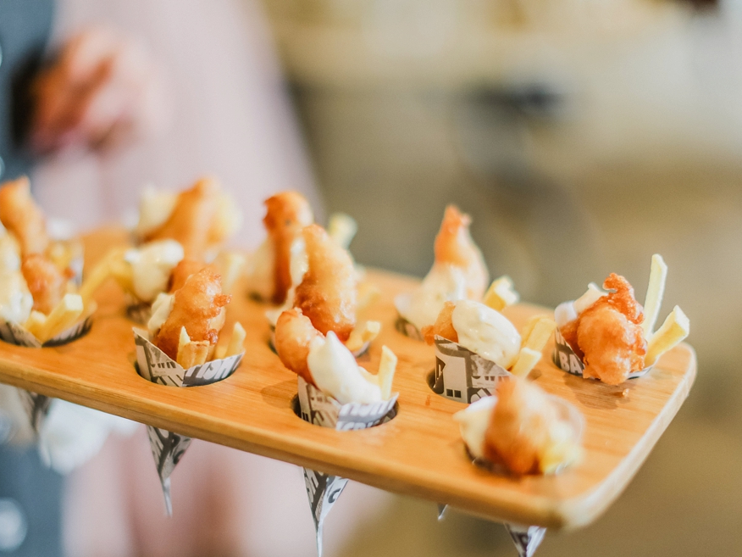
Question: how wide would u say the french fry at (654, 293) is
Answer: 0.8 centimeters

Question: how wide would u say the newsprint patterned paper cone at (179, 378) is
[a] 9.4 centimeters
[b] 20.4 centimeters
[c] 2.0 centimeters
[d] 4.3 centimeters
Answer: d

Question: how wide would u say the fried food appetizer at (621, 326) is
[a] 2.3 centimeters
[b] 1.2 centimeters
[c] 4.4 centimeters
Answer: c

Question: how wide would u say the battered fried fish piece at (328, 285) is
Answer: 3.0 centimeters

